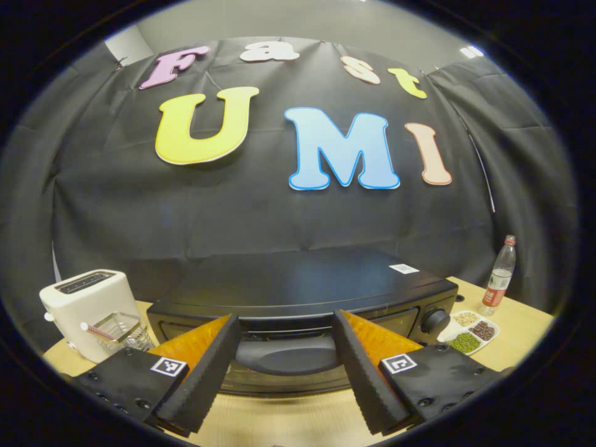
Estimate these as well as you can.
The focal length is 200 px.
Not the pixel distance, the real one: how far is the point at column 240, row 285 from the point at column 259, row 114 (centimeters)? Format: JSON
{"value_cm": 55.5}
how far away is the point at column 214, row 111 from the point at column 346, row 182
Give it in centimeters. Format: JSON
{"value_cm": 48.3}
Now find how far the point at column 395, row 283 is from the point at column 381, row 130. Give it in centimeters. Format: JSON
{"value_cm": 62.8}
What's the camera depth reading for the point at column 240, row 285 (centimeters)? Format: JSON
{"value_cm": 22.4}
Please tell me whether the point at column 214, row 111 or the point at column 395, row 283 is farther from the camera. Format: JSON
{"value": "point at column 214, row 111"}
